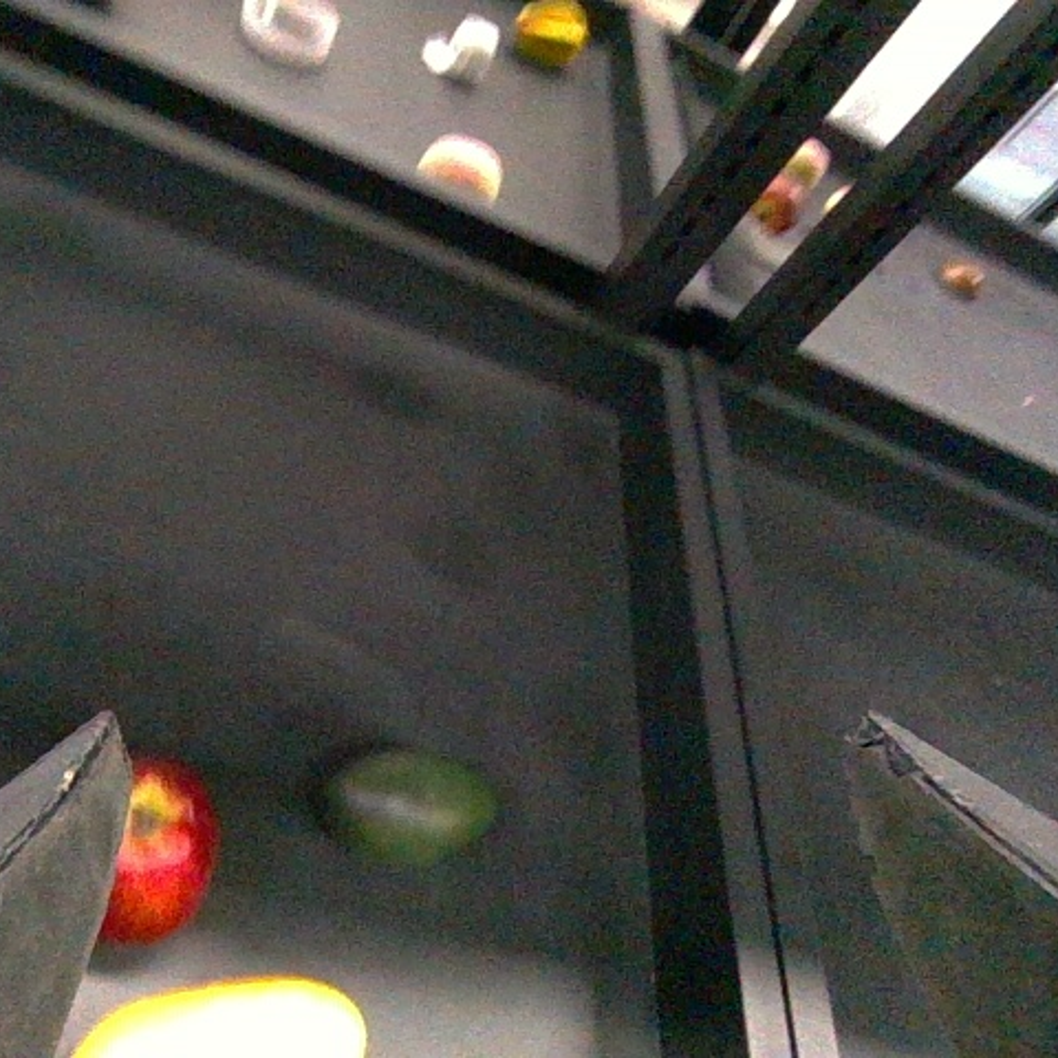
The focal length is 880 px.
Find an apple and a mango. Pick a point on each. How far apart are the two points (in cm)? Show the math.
Apple: at (155, 851), depth ≈ 35.4 cm
Mango: at (225, 1023), depth ≈ 32.2 cm
Offset in the image plane ≈ 6.3 cm
Depth offset = 35.4 - 32.2 = 3.2 cm
Distance = √(offset in the image plane² + depth offset²) = √(6.3² + 3.2²) = 7.1 cm
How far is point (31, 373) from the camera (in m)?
0.55
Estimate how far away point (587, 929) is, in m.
0.49
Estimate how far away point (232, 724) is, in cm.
46.6
